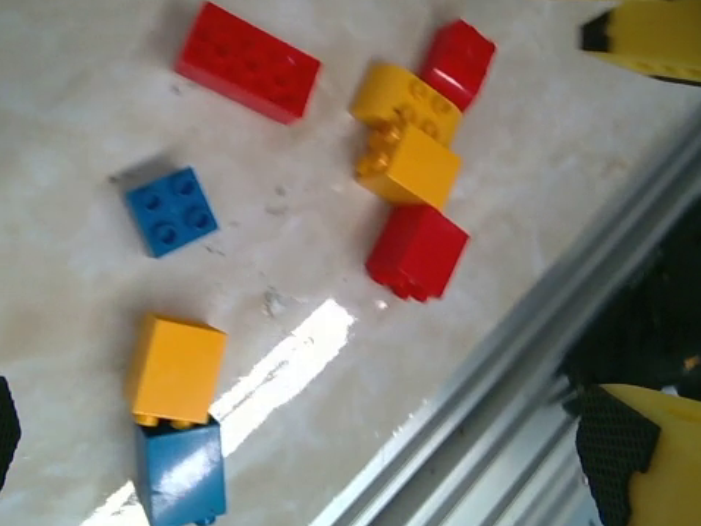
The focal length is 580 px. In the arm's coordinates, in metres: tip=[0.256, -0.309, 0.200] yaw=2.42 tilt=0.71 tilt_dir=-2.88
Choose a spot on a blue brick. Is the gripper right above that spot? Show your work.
Blue brick: at (169, 210)
Spot straight below the gripper: (120, 317)
Error right in the image ≈ 0.016 m
Error up in the image ≈ 0.049 m
Image right, in the arm's axes = (cos(yaw), sin(yaw)) = (cos(2.42), sin(2.42)) = (-0.751, 0.661)
Image up, in the arm's axes = (-sin(yaw), cos(yaw)) = (-0.661, -0.751)
Move = error right × image right + error up × image up = 0.016 × (-0.751, 0.661) + 0.049 × (-0.661, -0.751) = (-0.044, -0.026) m
Target = tip + move = (0.256, -0.309) + (-0.044, -0.026) = (0.212, -0.335) m
Length of the move = √((-0.044)² + (-0.026)²) = 0.051 m
Lined up (within 0.02 m)? 0.051 ≥ 0.02, so no
